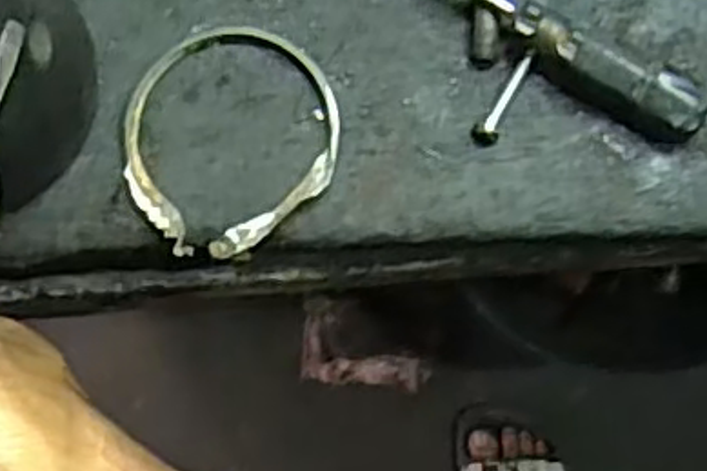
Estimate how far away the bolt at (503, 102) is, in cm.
43.9
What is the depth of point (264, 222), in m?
0.427
